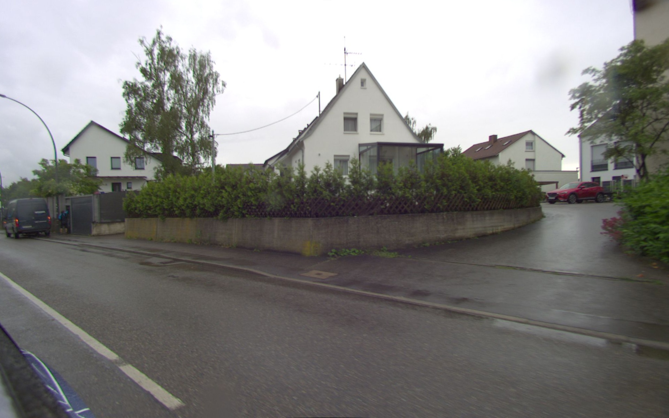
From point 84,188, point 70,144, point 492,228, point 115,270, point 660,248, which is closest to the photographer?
point 660,248

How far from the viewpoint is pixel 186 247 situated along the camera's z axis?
13730 mm

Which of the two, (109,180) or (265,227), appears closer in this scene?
(265,227)

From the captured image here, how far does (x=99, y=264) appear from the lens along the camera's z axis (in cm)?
1079

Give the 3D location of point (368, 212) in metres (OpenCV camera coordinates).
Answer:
(1.17, 0.13, 10.32)

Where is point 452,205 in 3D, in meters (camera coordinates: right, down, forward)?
(3.99, -0.08, 11.28)

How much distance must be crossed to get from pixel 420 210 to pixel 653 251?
5233mm

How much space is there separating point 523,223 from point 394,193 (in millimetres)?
6427

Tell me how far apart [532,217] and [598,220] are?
124 inches

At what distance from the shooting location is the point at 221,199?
41.5 ft

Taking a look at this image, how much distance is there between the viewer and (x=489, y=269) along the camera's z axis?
7.57 metres

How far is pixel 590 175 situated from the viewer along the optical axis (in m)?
31.8

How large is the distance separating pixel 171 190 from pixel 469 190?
12125 millimetres

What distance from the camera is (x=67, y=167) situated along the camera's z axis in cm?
2964

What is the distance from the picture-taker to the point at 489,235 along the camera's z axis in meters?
11.8

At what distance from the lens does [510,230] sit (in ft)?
41.5

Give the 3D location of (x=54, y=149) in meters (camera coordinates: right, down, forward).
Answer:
(-21.20, -4.37, 26.85)

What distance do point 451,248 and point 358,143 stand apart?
12.5 m

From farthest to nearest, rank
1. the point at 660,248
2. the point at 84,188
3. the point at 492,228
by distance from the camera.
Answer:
the point at 84,188
the point at 492,228
the point at 660,248

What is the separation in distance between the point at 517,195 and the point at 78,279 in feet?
46.1

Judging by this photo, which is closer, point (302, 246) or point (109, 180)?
point (302, 246)

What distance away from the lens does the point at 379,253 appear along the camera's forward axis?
393 inches

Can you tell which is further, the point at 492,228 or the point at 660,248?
the point at 492,228
